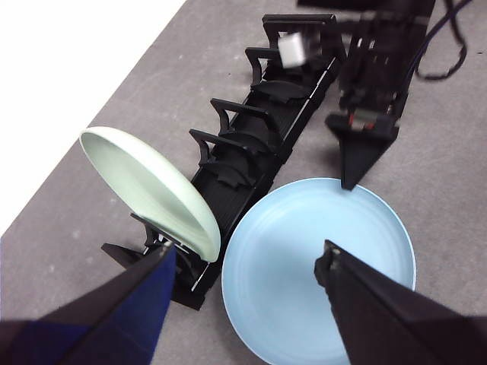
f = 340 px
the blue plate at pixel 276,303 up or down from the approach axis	down
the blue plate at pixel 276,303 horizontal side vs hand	right
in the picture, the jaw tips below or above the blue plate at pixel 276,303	above
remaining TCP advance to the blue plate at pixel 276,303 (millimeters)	191
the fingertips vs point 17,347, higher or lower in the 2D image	higher
